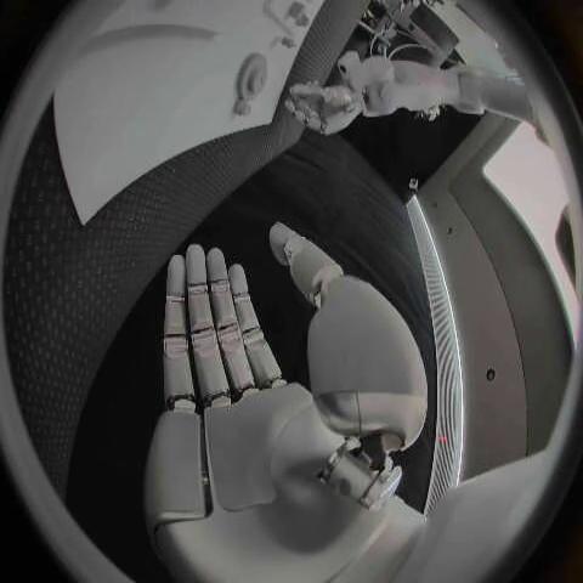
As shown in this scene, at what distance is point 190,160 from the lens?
0.172 metres

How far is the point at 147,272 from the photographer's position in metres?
0.193

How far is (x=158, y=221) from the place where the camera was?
0.574 feet

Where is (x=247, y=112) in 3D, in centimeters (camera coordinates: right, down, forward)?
(-6.0, -21.6, 18.5)

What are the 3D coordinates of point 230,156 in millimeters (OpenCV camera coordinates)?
(-106, -201, 254)

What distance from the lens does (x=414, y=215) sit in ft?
6.831

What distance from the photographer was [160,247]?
20.3 centimetres

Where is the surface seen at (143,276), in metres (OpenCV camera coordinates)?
(-0.214, -0.017, 0.187)

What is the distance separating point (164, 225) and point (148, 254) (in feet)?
0.135

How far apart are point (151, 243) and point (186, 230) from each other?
8.1 cm

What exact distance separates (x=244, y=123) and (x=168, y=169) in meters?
0.157

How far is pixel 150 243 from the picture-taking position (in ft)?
0.576

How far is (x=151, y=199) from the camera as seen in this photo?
14.4 centimetres

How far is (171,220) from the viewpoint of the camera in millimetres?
202

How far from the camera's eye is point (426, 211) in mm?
1842

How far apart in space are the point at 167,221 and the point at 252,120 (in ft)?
0.689

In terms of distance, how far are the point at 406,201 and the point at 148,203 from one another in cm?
343.2

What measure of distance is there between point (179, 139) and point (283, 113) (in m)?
0.343
